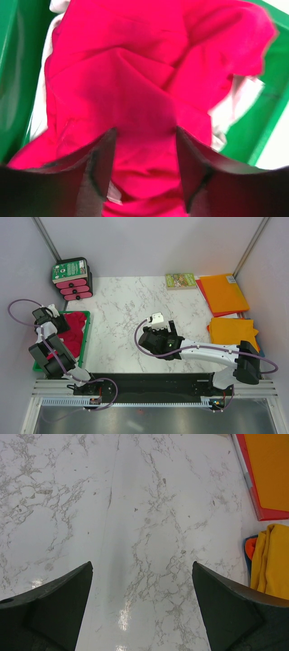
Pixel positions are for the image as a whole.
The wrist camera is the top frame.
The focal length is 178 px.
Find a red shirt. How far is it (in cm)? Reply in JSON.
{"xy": [136, 81], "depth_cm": 12.8}
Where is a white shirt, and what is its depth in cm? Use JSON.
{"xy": [239, 97], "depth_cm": 19.1}
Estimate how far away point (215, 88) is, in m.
0.15
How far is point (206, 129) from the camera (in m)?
0.17
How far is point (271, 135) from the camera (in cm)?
16.8
